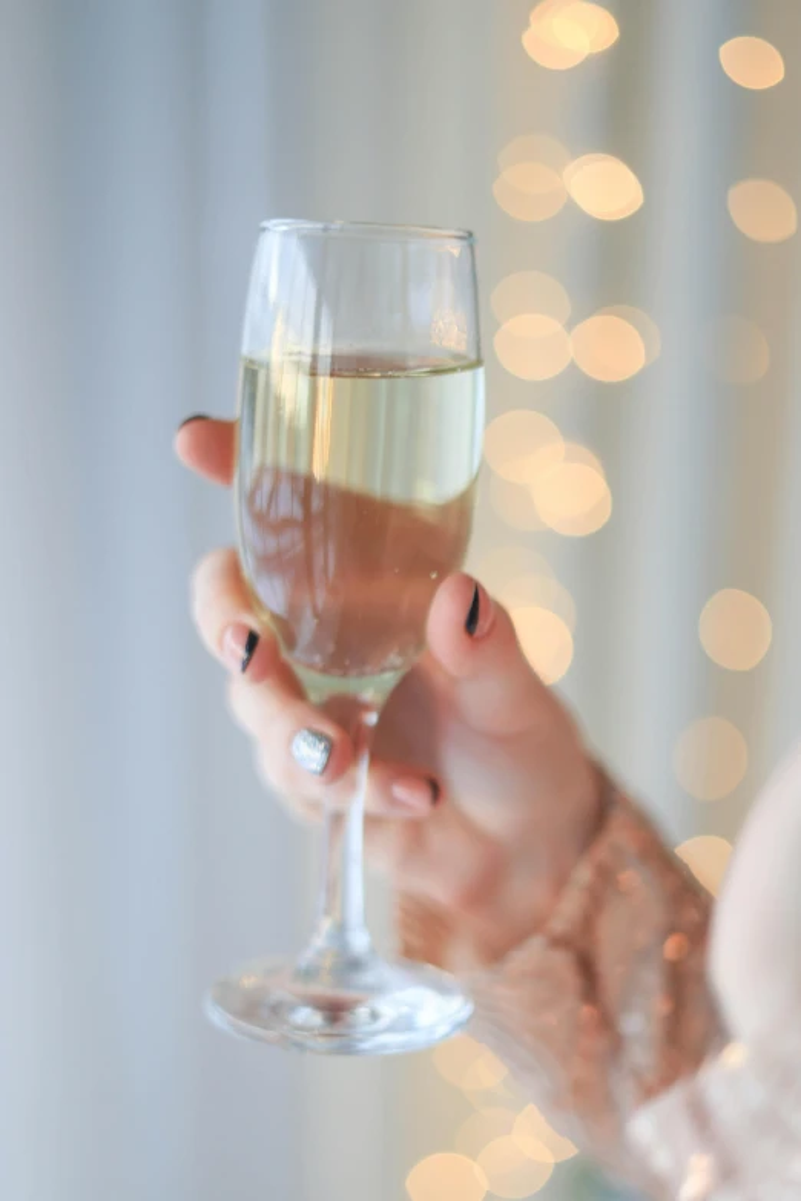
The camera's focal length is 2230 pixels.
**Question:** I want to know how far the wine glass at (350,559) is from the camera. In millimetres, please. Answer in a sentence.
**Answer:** The wine glass at (350,559) sits 481mm from the camera.

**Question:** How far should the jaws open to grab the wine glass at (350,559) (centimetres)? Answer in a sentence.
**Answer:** The wine glass at (350,559) has a width of 4.8cm.

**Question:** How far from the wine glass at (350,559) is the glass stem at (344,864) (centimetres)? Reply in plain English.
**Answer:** Straight-line distance, the glass stem at (344,864) to the wine glass at (350,559): 7.8cm.

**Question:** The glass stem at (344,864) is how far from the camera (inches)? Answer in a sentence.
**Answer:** The glass stem at (344,864) sits 20.3in from the camera.

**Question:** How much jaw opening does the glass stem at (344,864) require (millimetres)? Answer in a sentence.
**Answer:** The physical width of the glass stem at (344,864) comes out to 9mm.

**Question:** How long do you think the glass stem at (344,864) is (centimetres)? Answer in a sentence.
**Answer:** At its longest, the glass stem at (344,864) measures roughly 6.5cm.

